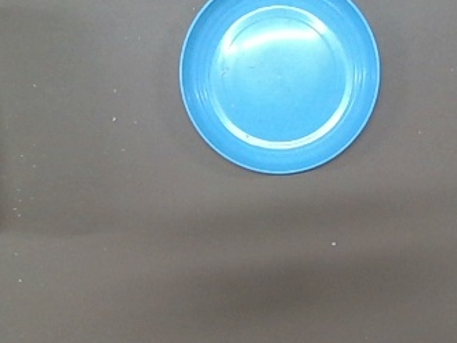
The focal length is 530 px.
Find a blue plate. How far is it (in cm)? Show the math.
Position in the image: (278, 59)
Endpoints: (180, 72), (378, 72)
Apparent size = 378 - 180 = 198 px
Physical size ≈ 19.9 cm
Distance from the camera = focal length * physical size / apparent size = 530 * 19.9 / 198 = 53.3 cm
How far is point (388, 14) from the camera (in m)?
0.537
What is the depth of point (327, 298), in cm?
58.5
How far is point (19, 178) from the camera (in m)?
0.574
